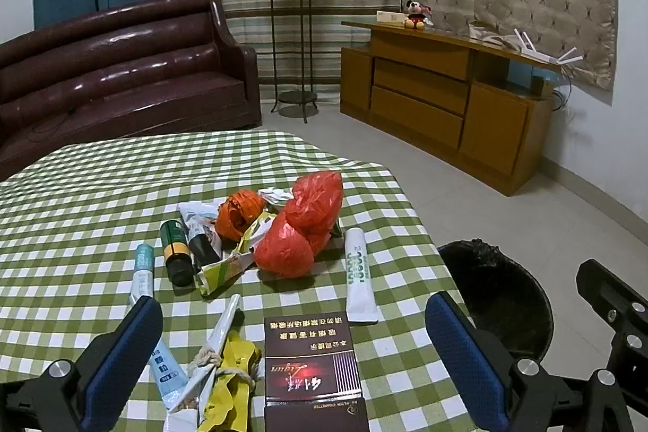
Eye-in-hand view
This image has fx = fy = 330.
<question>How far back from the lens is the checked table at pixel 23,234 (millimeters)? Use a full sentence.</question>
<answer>The checked table at pixel 23,234 lies at roughly 297 millimeters from the camera.</answer>
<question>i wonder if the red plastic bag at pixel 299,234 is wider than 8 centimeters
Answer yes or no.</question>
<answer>no</answer>
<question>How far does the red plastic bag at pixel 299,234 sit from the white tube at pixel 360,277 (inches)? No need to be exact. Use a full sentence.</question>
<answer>The segment joining the white tube at pixel 360,277 and the red plastic bag at pixel 299,234 has a length of 2 inches.</answer>
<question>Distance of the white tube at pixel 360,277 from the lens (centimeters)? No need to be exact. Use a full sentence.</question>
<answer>In camera coordinates, the white tube at pixel 360,277 has a depth of 22 centimeters.</answer>
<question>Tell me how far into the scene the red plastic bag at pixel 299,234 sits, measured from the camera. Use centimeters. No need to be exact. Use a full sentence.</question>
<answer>The estimated depth of the red plastic bag at pixel 299,234 from the camera is 20 centimeters.</answer>
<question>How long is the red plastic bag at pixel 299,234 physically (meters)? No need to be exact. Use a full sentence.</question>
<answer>The maximum extent of the red plastic bag at pixel 299,234 is roughly 0.08 meters.</answer>
